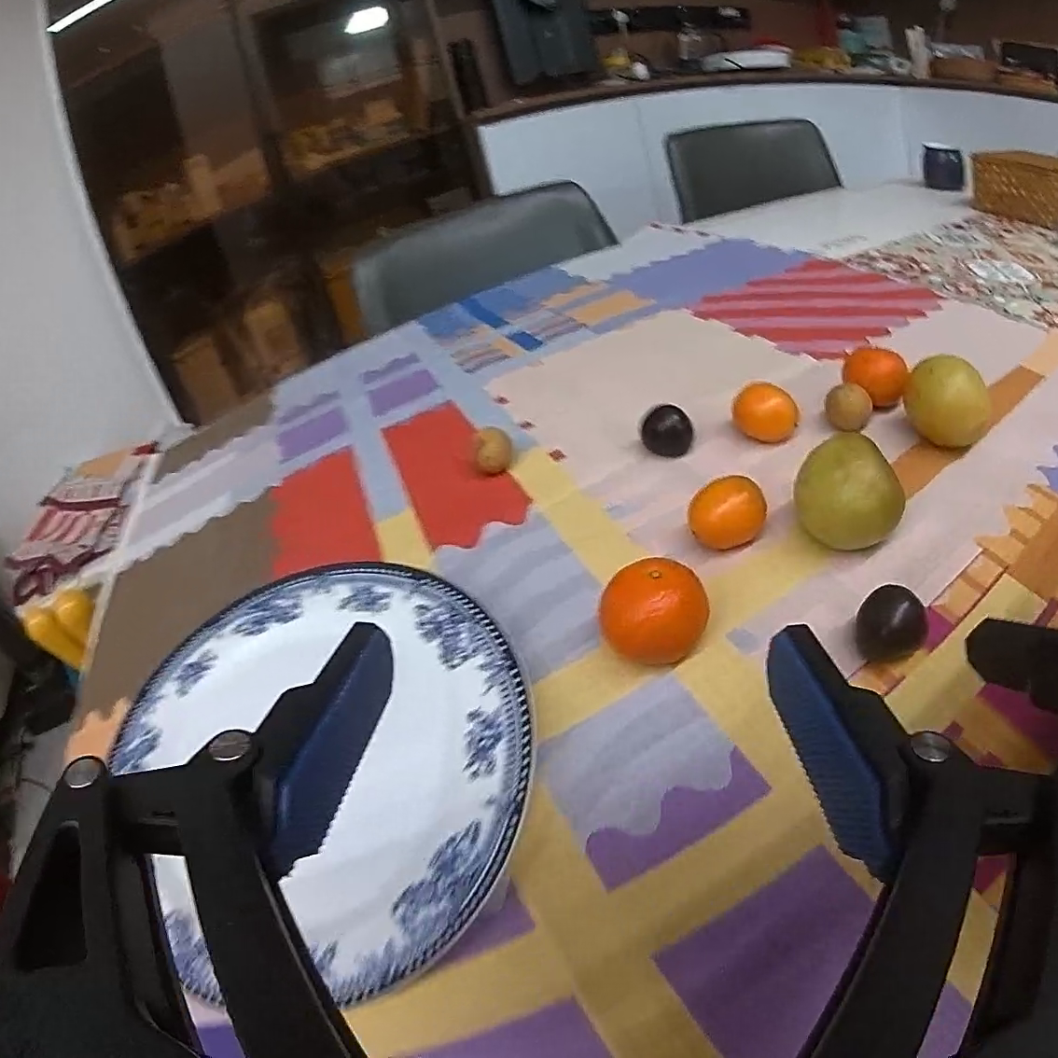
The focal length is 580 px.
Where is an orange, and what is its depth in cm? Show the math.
Position in the image: (656, 605)
Edges: (598, 611), (708, 611)
Span in pixels = 708 - 598 = 110 px
Physical span ~ 3.9 cm
Depth = focal length * physical span / span in pixels = 580 * 3.9 / 110 = 20.6 cm
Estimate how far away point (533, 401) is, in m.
0.404
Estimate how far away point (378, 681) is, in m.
0.107
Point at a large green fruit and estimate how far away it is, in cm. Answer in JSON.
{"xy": [847, 491], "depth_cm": 20.5}
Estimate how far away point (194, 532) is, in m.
0.369
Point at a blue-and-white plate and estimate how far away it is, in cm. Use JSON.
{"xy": [411, 857], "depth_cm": 15.2}
